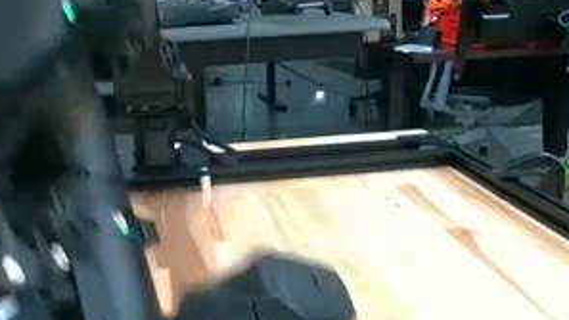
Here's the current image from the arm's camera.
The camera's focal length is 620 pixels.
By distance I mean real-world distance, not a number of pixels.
distance the spot at (525, 89) to the spot at (410, 29): 602 millimetres.
the spot at (500, 192) z-depth: 725 millimetres.
the spot at (33, 48)–the spot at (161, 73) distance: 530 millimetres.
